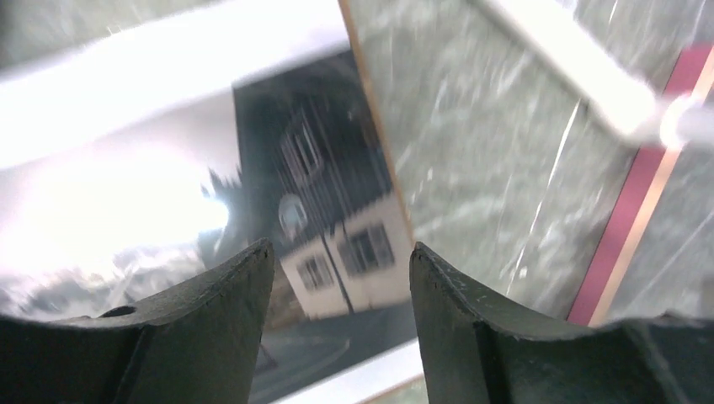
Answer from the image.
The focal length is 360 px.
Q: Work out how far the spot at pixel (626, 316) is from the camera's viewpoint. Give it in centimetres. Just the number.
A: 35.3
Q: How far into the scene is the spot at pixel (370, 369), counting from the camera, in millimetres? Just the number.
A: 292
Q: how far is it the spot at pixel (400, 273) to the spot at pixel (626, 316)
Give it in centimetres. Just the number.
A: 25.4
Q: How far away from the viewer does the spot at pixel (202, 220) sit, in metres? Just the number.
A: 0.222
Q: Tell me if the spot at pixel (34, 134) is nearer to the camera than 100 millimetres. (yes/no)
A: No.
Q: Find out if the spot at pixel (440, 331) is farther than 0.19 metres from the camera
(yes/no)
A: No.
